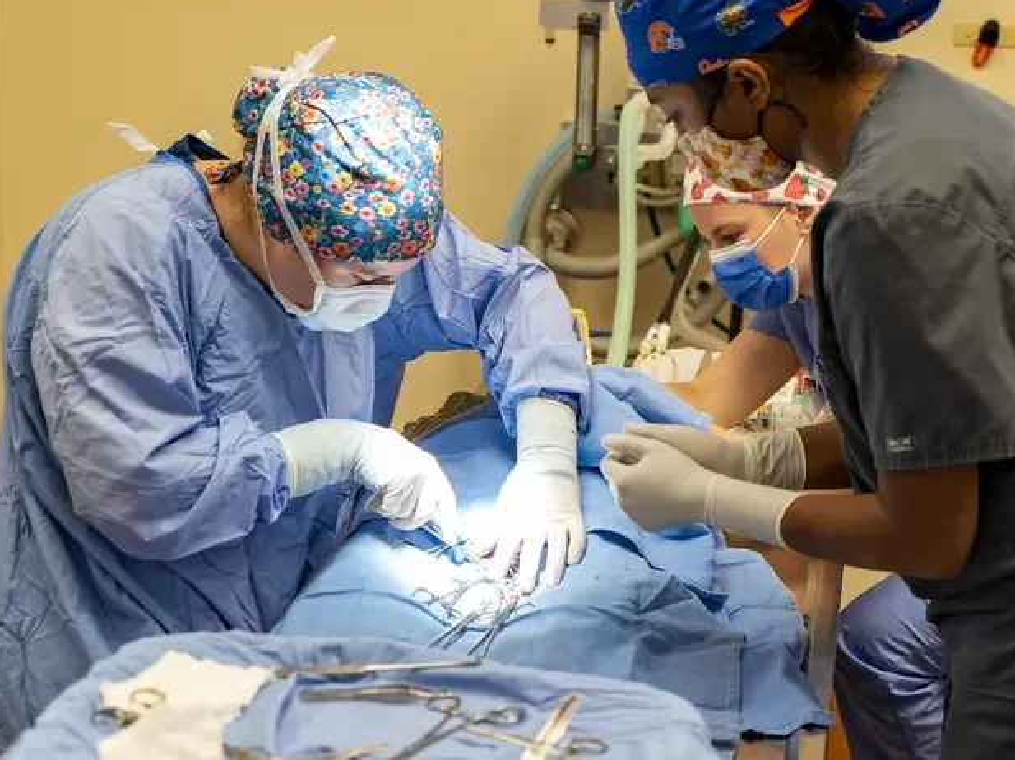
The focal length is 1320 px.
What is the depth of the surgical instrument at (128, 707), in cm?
105.9
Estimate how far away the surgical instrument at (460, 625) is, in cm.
154.4
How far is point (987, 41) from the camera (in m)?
3.01
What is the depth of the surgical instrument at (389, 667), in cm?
115.8
